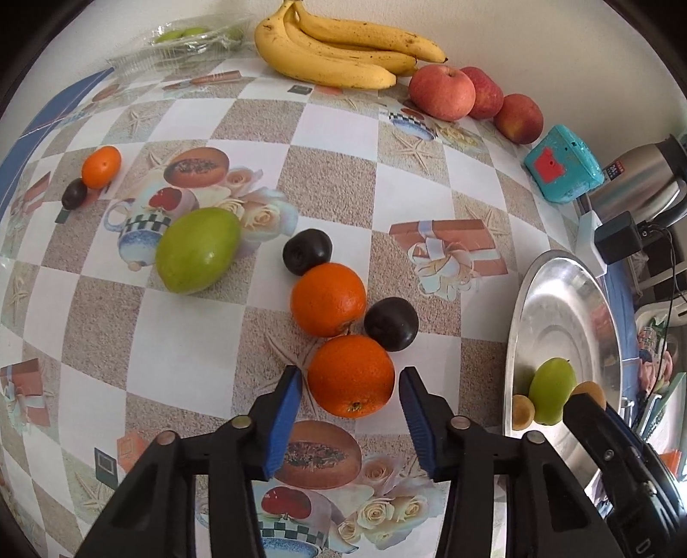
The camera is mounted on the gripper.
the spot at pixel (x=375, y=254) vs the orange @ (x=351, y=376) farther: spot at pixel (x=375, y=254)
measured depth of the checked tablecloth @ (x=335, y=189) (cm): 16.7
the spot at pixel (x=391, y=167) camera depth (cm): 18.4
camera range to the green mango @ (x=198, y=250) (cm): 10.5
